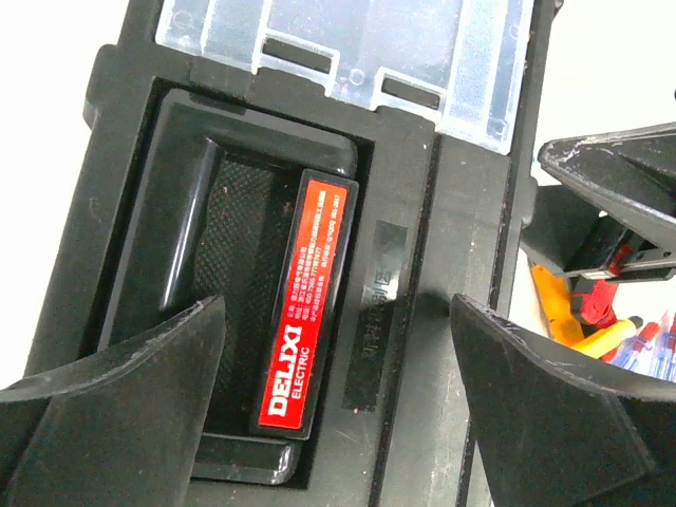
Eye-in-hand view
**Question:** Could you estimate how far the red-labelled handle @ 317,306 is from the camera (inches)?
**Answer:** 6 in, roughly.

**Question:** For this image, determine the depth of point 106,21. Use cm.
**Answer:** Somewhere near 32 cm.

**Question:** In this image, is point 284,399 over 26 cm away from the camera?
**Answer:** Nope

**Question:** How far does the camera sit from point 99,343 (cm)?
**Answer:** Looks like 12 cm.

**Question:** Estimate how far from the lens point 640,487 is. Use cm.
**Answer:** It's roughly 6 cm from the lens.

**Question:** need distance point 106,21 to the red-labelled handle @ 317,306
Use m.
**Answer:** 0.32 m or so.

